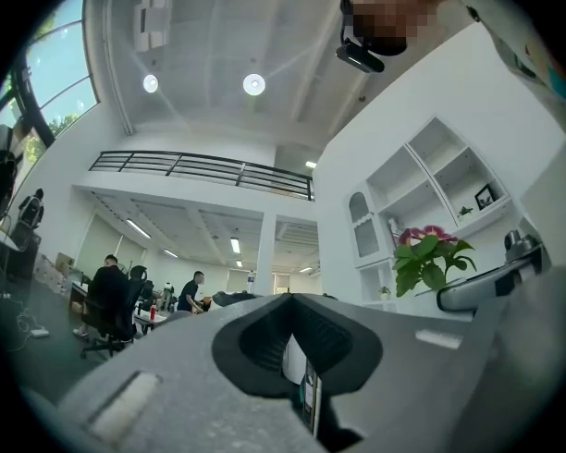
Query: The spot at pixel (193, 255) is how far from the camera?
[A] 8.6 ft
[B] 4.5 ft
[C] 16.6 ft
Result: [C] 16.6 ft
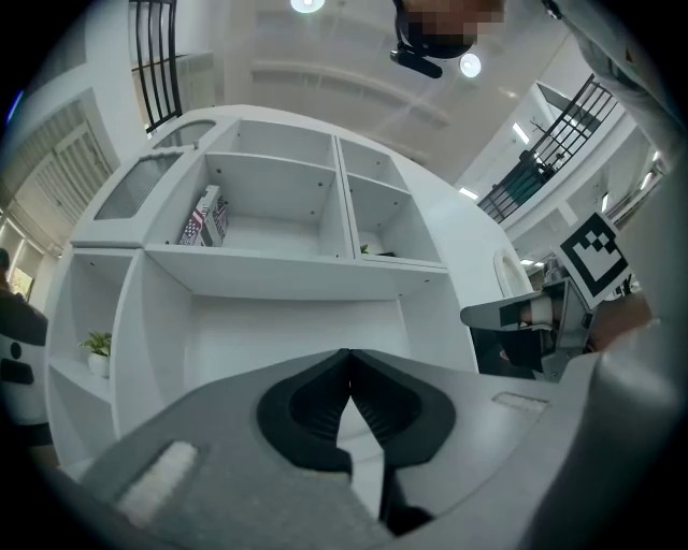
Query: The spot at pixel (430, 221) is how far from the camera?
[A] 4.4 ft
[B] 6.6 ft
[C] 3.0 ft
Result: [C] 3.0 ft
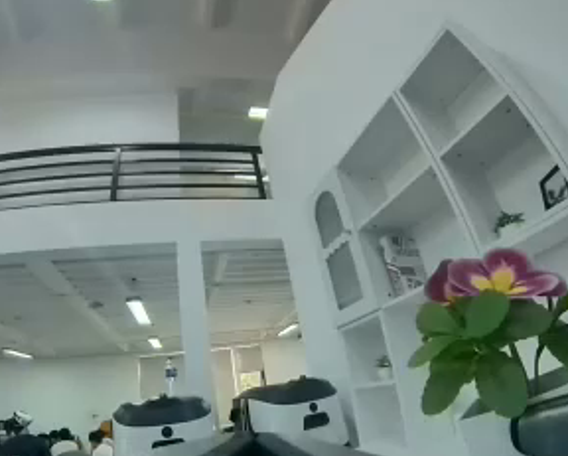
Query: The spot at pixel (111, 72) is how far from the camera?
[A] 6.1 ft
[B] 10.9 ft
[C] 34.8 ft
[D] 19.5 ft
Result: [B] 10.9 ft
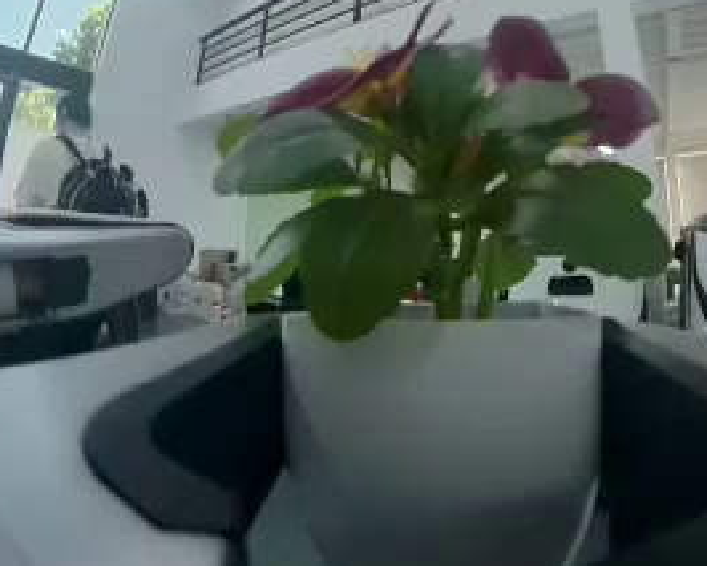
Query: The spot at pixel (232, 261) is how far from the camera?
[A] 17.7 ft
[B] 9.9 ft
[C] 31.4 ft
[D] 5.6 ft
Result: [A] 17.7 ft
